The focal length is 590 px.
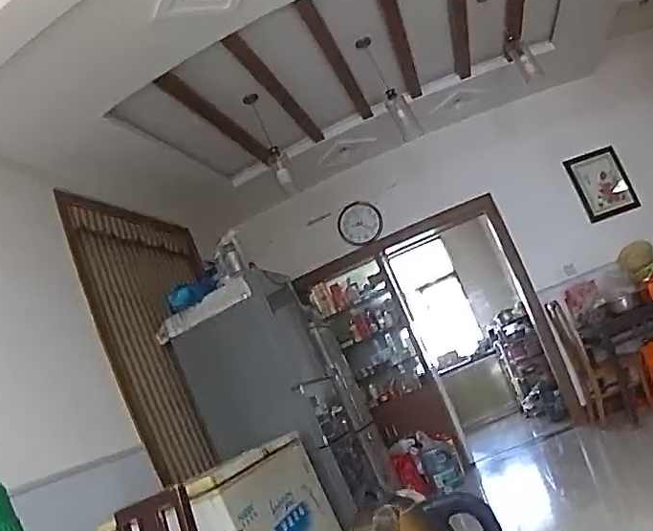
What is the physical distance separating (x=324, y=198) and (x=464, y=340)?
171.6 centimetres

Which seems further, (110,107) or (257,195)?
(257,195)

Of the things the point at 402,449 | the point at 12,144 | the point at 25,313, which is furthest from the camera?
the point at 402,449

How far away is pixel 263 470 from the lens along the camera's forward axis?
2.214 metres

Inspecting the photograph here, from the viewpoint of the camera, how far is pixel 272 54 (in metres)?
3.166

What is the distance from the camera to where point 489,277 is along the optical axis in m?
4.922

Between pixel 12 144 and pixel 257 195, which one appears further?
pixel 257 195

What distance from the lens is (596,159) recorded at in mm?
4599

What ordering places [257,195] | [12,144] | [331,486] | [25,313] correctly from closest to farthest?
1. [25,313]
2. [12,144]
3. [331,486]
4. [257,195]

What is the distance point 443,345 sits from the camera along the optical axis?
4.984 metres

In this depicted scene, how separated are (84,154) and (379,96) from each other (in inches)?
80.92

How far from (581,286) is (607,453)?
5.354 feet

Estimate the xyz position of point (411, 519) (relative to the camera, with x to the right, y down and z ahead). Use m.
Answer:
(0.106, 0.314, 0.680)

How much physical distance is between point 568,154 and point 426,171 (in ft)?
3.957

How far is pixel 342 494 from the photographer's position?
2.903 meters

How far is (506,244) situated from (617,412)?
163.2 centimetres

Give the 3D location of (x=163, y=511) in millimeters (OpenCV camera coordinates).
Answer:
(-479, 669, 1518)

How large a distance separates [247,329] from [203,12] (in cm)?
171.0

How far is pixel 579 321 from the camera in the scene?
13.879 ft

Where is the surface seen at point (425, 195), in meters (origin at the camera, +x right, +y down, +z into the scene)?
(0.816, -0.610, 4.929)

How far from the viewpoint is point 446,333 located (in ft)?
16.338

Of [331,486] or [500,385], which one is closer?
[331,486]

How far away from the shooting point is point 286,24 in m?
2.947
